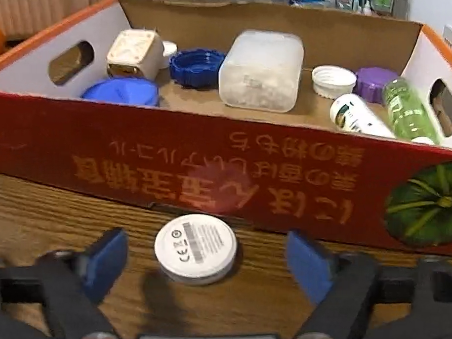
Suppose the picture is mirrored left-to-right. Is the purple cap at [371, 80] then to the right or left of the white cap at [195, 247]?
Left.
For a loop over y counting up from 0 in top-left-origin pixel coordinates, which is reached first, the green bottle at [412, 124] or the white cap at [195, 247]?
The green bottle.
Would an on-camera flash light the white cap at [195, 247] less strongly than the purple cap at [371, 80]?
No.
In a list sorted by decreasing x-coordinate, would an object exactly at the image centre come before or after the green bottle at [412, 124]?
After.
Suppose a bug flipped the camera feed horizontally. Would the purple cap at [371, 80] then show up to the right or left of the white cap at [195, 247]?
Left.
